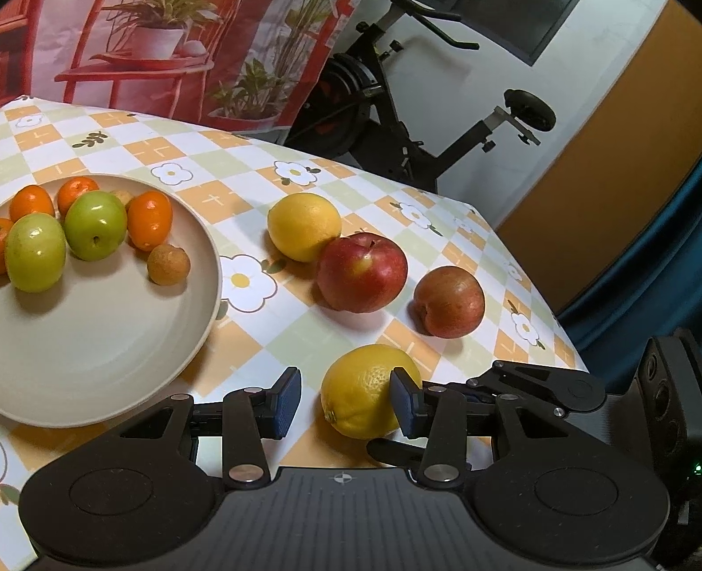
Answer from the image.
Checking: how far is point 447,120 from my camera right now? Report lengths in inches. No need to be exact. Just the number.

51

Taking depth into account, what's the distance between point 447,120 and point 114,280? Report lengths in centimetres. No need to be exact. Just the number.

145

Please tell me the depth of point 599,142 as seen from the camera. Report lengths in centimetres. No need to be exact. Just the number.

62

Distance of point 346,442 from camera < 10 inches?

yes

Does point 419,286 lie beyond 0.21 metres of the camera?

yes

